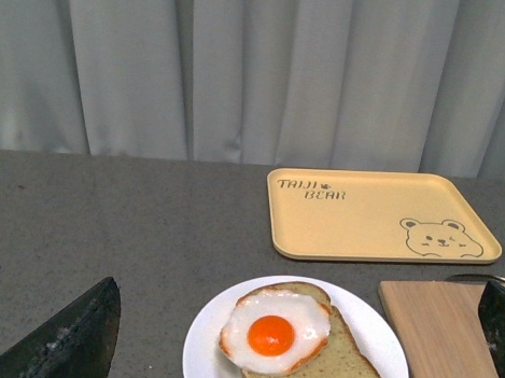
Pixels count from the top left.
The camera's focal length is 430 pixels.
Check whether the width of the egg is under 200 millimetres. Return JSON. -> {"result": true}
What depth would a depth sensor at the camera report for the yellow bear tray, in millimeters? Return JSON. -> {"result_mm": 638}
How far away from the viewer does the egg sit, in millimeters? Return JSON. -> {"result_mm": 366}
